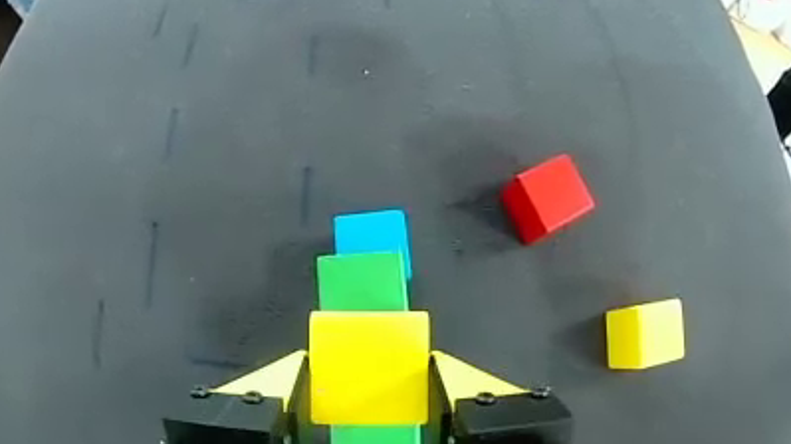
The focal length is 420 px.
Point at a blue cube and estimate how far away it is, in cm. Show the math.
Pixel: (377, 230)
Endpoints: (335, 250), (406, 243)
Apparent size = √((406 − 335)² + (250 − 243)²) = 71 px
Actual size ≈ 2.9 cm
Distance from the camera = focal length × actual size / apparent size = 420 × 2.9 / 71 = 17.2 cm
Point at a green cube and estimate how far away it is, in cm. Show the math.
Pixel: (355, 280)
Endpoints: (318, 281), (405, 281)
Apparent size = 405 − 318 = 87 px
Actual size ≈ 2.9 cm
Distance from the camera = focal length × actual size / apparent size = 420 × 2.9 / 87 = 14.0 cm
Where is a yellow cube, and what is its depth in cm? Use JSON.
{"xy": [369, 357], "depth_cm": 10.4}
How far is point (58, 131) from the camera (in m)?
0.230
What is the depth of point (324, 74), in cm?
23.6
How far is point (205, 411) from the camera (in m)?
0.074
